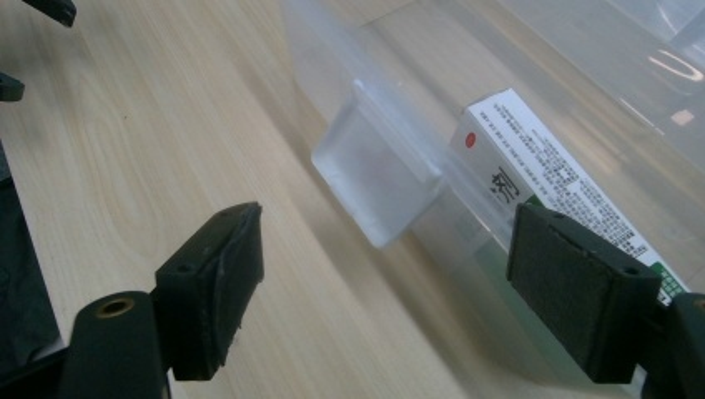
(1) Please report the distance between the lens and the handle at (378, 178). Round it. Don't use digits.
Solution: eighteen centimetres
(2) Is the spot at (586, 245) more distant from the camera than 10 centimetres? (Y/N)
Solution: N
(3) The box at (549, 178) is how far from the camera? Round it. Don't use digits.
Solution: fifteen centimetres
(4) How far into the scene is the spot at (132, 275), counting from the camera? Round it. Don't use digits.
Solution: twenty-three centimetres
